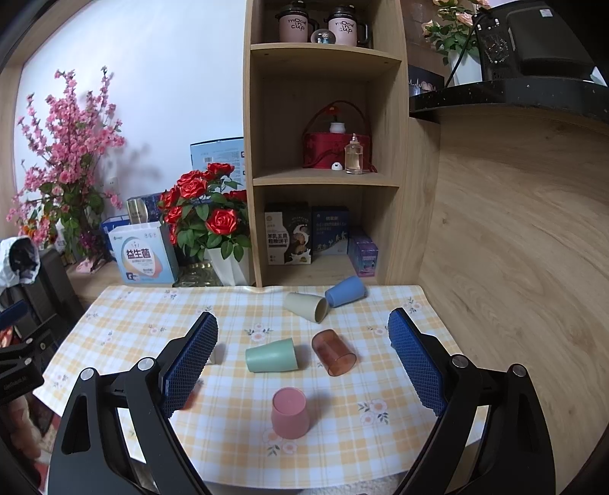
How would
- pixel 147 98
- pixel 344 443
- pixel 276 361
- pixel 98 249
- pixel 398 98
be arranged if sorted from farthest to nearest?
pixel 98 249 → pixel 147 98 → pixel 398 98 → pixel 276 361 → pixel 344 443

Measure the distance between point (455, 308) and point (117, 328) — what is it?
0.997 m

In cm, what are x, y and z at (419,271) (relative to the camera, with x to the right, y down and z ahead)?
(41.2, 6.5, 74.1)

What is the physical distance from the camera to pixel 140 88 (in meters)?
0.692

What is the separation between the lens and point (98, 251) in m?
0.911

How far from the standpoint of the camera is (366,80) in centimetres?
68.0

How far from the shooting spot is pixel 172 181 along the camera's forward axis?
3.015 feet

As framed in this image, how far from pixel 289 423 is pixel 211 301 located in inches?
19.27

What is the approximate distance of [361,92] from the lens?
0.765 metres

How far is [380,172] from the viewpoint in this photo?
736mm

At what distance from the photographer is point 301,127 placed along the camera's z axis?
0.830 m

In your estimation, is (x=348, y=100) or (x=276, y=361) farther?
(x=348, y=100)

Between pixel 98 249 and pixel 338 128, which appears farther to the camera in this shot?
pixel 98 249

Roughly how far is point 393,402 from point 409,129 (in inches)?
26.60

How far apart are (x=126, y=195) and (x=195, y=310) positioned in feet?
2.556

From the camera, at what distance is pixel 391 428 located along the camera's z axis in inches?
12.98

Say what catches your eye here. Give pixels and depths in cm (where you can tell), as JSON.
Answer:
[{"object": "brown see-through cup", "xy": [334, 352]}, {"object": "green cup", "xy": [271, 356], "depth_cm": 44.9}, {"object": "beige cup", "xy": [306, 307], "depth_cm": 60.0}, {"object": "blue cup", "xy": [345, 291], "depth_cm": 66.2}, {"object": "wooden wall", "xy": [514, 248]}, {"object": "pink cup", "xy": [289, 413], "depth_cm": 29.1}]

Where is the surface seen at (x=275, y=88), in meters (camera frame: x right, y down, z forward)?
(-0.101, -0.646, 0.754)
